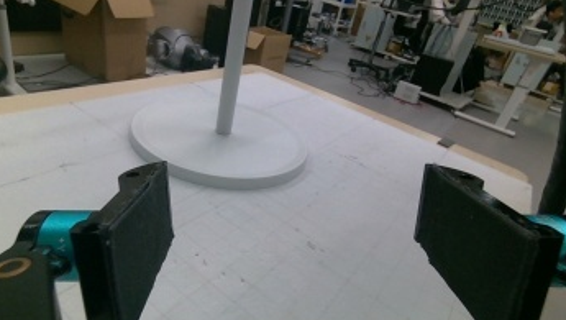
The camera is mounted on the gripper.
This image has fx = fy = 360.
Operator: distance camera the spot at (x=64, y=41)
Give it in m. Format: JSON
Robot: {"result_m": 2.3}
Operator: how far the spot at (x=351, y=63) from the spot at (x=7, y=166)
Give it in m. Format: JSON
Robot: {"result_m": 3.8}
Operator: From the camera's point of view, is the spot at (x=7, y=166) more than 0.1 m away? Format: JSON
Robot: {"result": true}
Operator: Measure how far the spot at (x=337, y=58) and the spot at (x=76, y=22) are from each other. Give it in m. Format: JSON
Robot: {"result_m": 2.8}
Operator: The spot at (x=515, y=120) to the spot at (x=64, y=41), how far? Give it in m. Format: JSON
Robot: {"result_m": 3.9}
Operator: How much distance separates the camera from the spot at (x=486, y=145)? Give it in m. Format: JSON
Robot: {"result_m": 2.7}
